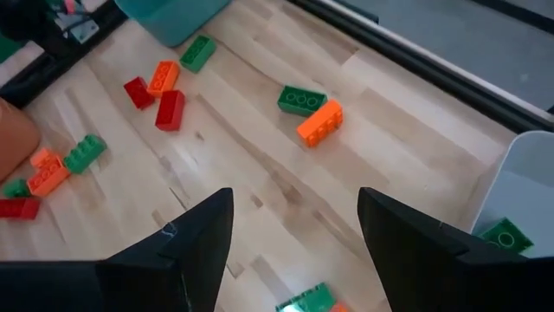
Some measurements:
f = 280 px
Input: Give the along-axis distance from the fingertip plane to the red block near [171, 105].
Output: 35 cm
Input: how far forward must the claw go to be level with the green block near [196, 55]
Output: 41 cm
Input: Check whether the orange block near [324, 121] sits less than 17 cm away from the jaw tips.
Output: No
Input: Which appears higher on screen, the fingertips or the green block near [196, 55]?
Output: The green block near [196, 55]
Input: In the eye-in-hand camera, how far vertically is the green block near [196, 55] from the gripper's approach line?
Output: 4 cm up
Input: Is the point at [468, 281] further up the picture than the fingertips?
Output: No
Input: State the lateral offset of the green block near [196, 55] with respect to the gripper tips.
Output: 15 cm left
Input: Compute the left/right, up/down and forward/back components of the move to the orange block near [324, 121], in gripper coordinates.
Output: 5 cm right, then 3 cm down, then 26 cm forward
